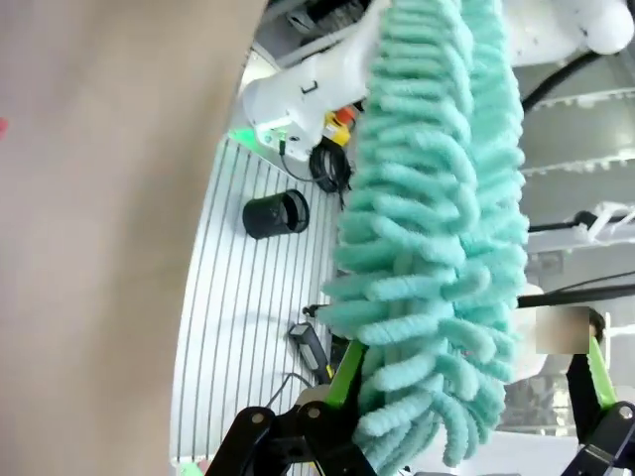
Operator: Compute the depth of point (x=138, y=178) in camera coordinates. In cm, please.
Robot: 31.1 cm
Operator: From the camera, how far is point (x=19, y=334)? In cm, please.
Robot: 20.3 cm
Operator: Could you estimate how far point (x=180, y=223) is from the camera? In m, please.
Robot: 0.357 m
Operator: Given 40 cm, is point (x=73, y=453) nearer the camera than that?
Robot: yep
